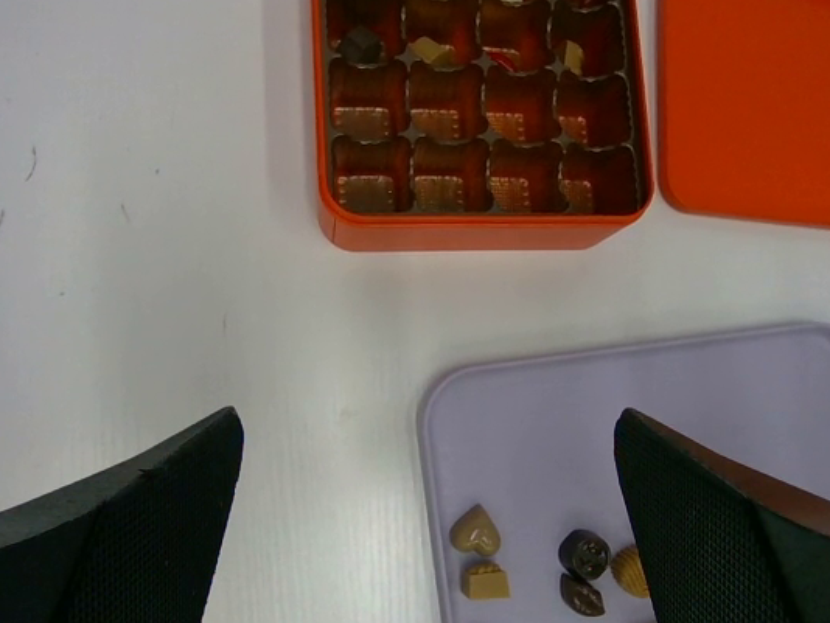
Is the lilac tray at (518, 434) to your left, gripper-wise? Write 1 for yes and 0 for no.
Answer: 0
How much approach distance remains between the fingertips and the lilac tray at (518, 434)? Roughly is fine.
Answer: Around 5 inches
